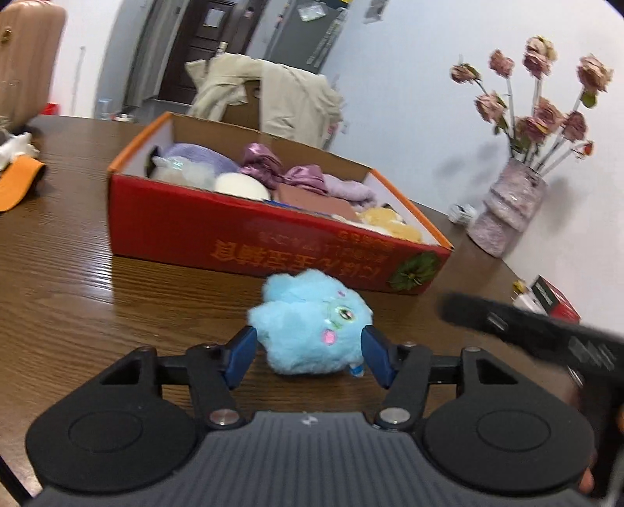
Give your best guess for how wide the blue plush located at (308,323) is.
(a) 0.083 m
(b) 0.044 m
(a)
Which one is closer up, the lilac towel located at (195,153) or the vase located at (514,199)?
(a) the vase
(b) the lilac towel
(b)
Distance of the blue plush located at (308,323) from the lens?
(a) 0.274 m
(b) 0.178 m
(b)
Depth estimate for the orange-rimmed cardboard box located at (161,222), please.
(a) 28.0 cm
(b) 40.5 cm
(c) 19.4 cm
(c)
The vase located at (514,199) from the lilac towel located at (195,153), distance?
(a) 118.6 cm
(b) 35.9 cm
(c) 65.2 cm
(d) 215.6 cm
(c)
